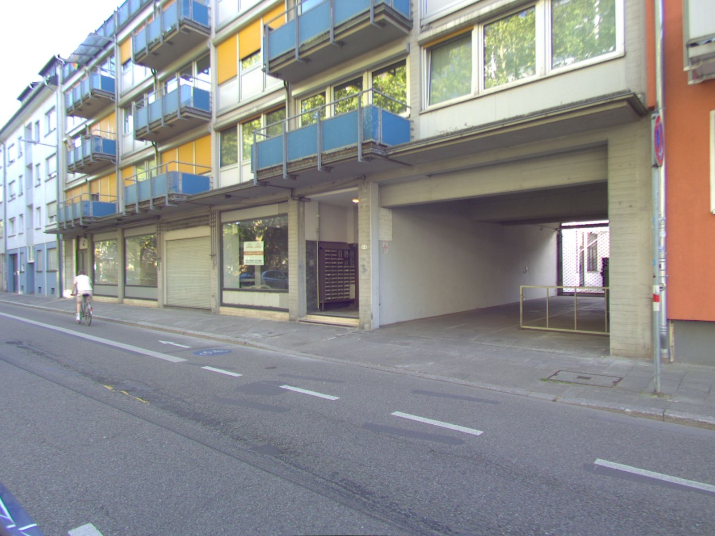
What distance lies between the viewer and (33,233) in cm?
3005

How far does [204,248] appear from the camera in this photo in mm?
15231

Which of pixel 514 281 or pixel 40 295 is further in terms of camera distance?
pixel 40 295

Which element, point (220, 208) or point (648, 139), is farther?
point (220, 208)

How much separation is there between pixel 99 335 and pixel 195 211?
5.52m

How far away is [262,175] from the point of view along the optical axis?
10.8 metres

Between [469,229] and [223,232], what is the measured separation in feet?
26.4

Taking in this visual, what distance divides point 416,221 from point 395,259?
140 centimetres

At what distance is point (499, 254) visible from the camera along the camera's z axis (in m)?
15.9

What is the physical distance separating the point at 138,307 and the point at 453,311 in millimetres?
13251

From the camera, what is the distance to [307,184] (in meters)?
11.4

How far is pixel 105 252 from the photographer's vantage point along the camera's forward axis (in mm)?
23029

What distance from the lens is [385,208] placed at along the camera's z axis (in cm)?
1093

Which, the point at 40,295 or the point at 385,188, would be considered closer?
the point at 385,188

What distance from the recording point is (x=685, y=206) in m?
6.34

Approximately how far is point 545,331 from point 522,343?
5.25 feet

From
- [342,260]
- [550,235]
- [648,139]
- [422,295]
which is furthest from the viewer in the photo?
[550,235]

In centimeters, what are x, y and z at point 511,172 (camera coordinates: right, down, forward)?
(296, -180, 869)

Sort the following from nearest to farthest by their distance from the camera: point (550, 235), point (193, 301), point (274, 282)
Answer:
point (193, 301) < point (550, 235) < point (274, 282)

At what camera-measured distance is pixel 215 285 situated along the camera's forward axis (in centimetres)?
1466

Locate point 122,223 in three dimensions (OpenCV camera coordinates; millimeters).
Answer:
(-10347, -1906, 19355)

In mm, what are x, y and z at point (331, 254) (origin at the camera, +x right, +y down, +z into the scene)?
(-747, -375, 12679)

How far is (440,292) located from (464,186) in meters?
4.17
